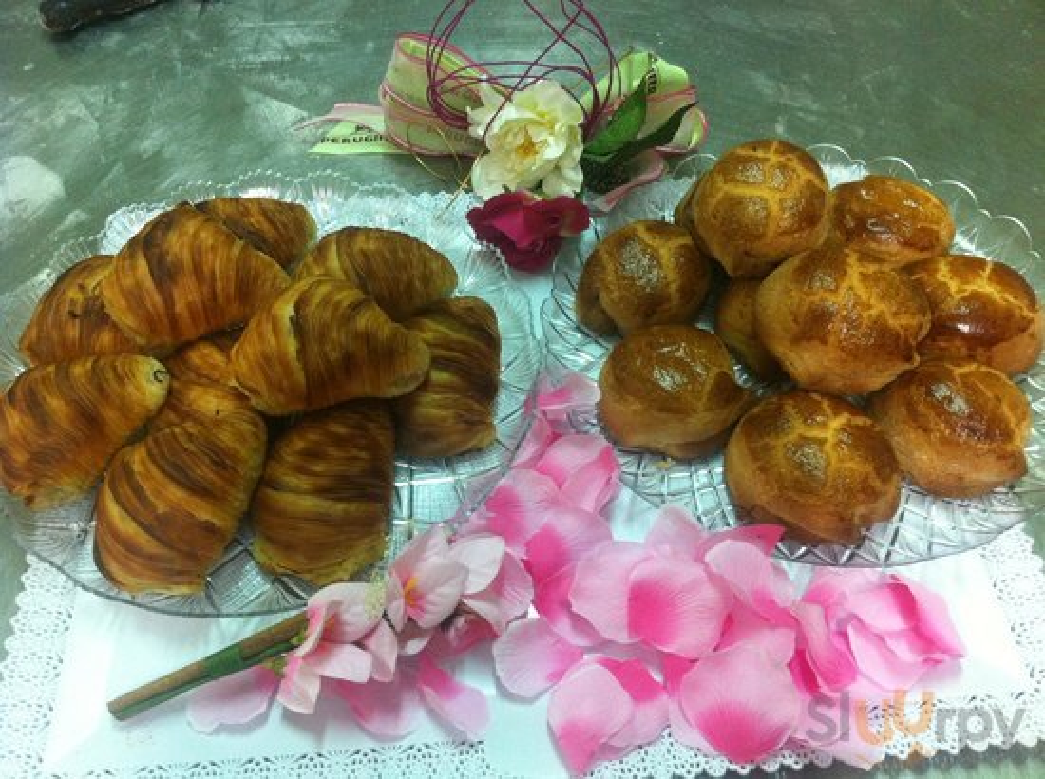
Ignore everything else; how wide is the artificial flower stem (meters)?
0.010 m
Please estimate the real-world length of the croissant near (325, 350), taking its longest visible dimension. (in meters)
0.086 m
Estimate how far from the lens the white rose is. (in meters)
0.758 m
Tell me how wide the croissant near (325, 350) is. (in meters)
0.057 m
Give me the width of the round glazed pastry near (840, 320), please. (in meters)
0.083 m
Measure the width of the pink flower petal near (741, 702) from the image. (in meters)
0.047 m
